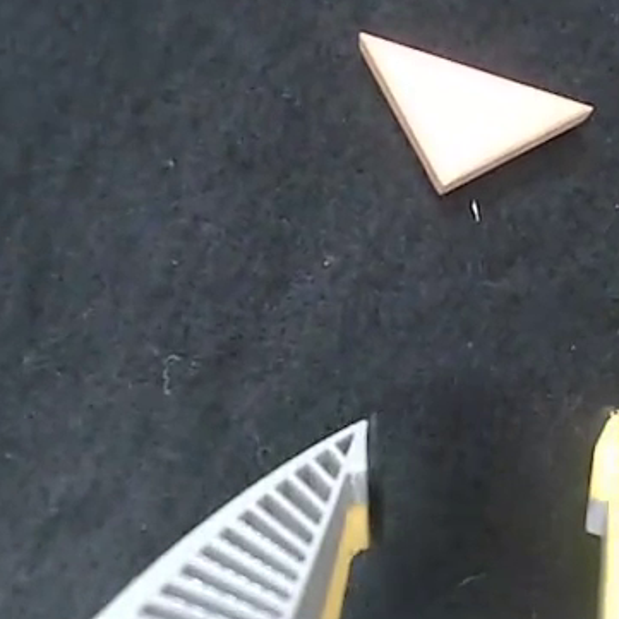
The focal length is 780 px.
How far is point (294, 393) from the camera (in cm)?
15.7
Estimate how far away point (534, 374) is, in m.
0.160
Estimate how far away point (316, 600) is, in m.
0.099
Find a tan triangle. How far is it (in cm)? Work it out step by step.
Position in the image: (470, 107)
Edges: (437, 191), (477, 69)
Size in the image = sqrt((477 - 437)^2 + (191 - 69)^2) = 128 px
Actual size ≈ 2.7 cm
Distance from the camera = focal length * actual size / size in the image = 780 * 2.7 / 128 = 16.5 cm
